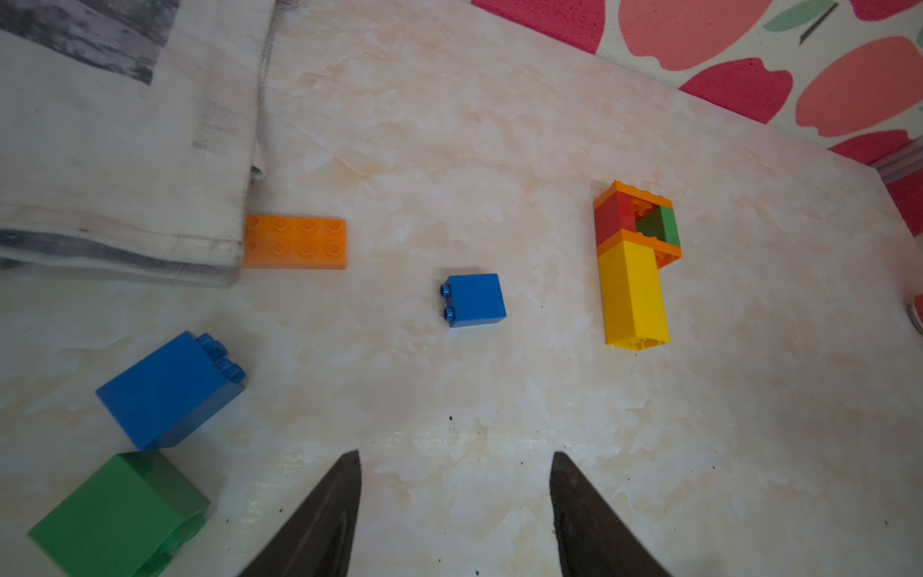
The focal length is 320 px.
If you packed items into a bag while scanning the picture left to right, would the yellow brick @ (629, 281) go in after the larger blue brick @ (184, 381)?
Yes.
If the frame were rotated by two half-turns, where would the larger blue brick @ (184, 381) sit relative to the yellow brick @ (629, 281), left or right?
Left.
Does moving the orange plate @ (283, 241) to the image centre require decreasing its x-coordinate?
No.
